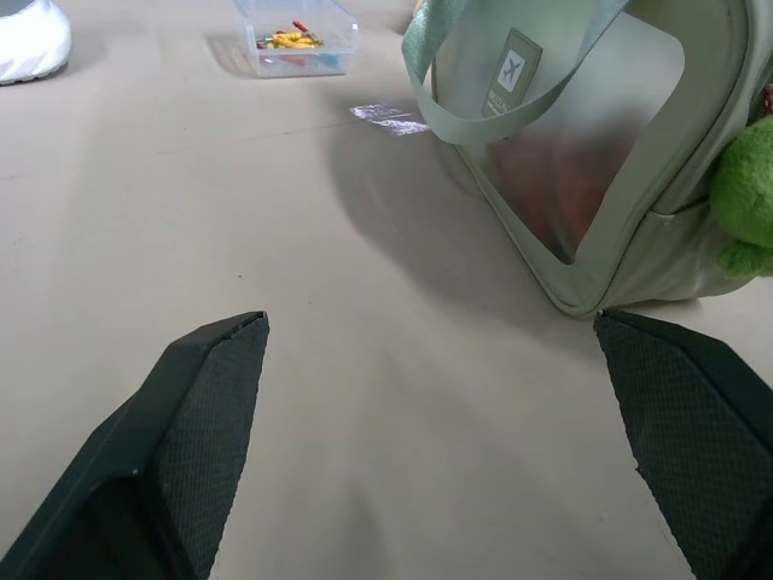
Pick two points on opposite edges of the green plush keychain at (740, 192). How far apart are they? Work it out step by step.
True span: about 5.2 cm
Endpoints: (740, 132), (740, 276)
Span in the image = 276 - 132 = 144 px
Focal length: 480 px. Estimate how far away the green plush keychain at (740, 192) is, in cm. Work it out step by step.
Depth = focal length * true span / span in the image = 480 * 5.2 / 144 = 17.3 cm
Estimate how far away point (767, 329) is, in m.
0.240
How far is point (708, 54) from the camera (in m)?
0.151
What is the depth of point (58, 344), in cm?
18.0
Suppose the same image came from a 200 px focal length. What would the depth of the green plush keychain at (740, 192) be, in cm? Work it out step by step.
Depth = focal length * true span / span in the image = 200 * 5.2 / 144 = 7.2 cm
